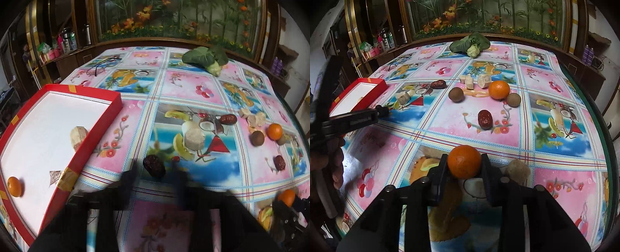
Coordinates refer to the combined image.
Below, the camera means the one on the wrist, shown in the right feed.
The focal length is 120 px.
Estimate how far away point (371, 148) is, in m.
0.149
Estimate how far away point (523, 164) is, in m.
0.105
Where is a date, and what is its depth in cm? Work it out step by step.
Position in the image: (485, 119)
Edges: (484, 109), (486, 130)
Size in the image = √((486 − 484)² + (130 − 109)²) = 21 px
Real size ≈ 2.7 cm
Depth = focal length × real size ÷ size in the image = 120 × 2.7 ÷ 21 = 15.4 cm
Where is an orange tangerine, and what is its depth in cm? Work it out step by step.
Position in the image: (464, 162)
Edges: (447, 162), (481, 162)
Size in the image = 481 − 447 = 34 px
Real size ≈ 2.9 cm
Depth = focal length × real size ÷ size in the image = 120 × 2.9 ÷ 34 = 10.2 cm
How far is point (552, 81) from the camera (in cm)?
23.3
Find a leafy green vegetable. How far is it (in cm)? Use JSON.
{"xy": [470, 45], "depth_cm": 31.4}
